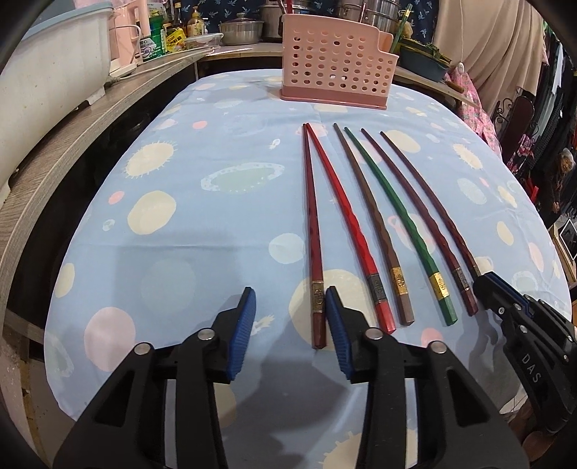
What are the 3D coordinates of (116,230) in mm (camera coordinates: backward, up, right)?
(-149, 3, -150)

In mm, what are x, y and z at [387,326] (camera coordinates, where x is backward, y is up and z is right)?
(-115, -56, 59)

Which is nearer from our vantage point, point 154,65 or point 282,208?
point 282,208

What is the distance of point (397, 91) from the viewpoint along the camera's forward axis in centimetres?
42.8

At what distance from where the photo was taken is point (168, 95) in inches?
16.42

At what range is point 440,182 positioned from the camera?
20.8 centimetres

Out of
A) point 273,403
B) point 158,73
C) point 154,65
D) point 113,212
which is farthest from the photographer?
point 154,65

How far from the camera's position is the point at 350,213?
0.545 ft

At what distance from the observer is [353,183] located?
7.53 inches

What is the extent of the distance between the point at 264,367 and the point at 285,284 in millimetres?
52

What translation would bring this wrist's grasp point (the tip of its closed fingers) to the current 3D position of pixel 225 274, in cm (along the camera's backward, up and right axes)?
(-0.5, 0.9, -4.0)

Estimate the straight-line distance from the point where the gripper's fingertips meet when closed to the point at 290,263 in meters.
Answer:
0.019

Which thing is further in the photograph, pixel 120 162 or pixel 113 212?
pixel 120 162

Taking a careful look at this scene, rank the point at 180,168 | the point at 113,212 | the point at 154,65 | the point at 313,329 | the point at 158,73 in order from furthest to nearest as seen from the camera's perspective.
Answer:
1. the point at 154,65
2. the point at 158,73
3. the point at 180,168
4. the point at 113,212
5. the point at 313,329

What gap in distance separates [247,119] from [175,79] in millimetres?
361

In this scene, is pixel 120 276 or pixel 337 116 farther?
pixel 337 116

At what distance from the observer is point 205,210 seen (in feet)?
0.542

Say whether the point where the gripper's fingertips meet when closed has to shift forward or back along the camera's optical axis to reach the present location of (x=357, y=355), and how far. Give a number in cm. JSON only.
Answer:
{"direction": "back", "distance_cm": 6.3}

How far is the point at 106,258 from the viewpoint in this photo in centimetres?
13.3

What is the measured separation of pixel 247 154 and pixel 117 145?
17.26 inches

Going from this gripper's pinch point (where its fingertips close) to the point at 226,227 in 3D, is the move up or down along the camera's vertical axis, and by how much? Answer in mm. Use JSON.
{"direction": "up", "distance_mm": 39}

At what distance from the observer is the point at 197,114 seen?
0.272 meters

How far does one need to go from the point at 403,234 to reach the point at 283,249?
0.096 m

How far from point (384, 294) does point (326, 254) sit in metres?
0.048

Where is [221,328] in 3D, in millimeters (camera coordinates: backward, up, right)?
(-81, -38, -27)

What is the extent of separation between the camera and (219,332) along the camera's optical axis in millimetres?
78

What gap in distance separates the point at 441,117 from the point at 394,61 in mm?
206
